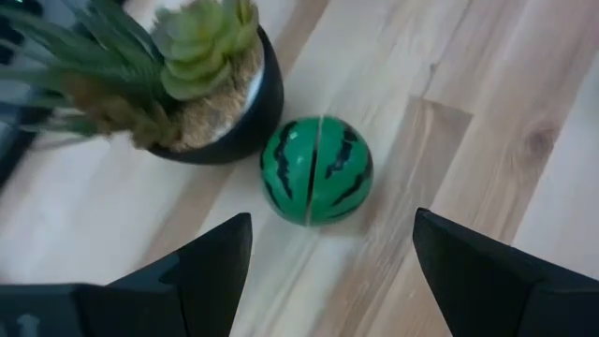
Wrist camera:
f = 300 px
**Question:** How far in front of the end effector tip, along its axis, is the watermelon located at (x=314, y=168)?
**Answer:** Estimated 1.5 inches.

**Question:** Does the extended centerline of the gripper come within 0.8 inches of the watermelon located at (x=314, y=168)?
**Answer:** Yep

